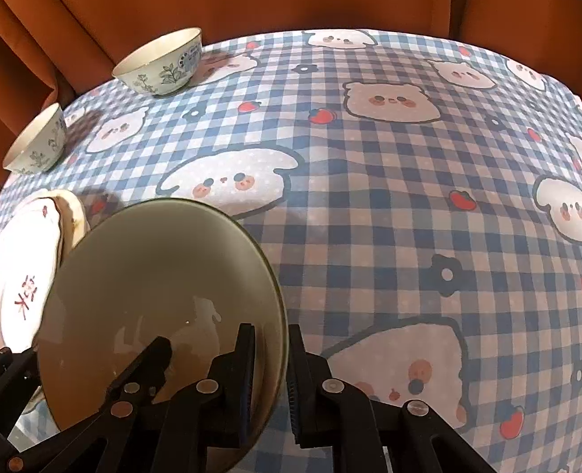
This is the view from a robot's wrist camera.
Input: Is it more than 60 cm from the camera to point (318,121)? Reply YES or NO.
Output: NO
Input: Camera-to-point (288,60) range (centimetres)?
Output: about 30.6 cm
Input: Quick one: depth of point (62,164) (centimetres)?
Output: about 28.5 cm
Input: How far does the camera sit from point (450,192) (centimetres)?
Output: about 18.2 cm
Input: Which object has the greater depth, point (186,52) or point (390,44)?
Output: point (390,44)
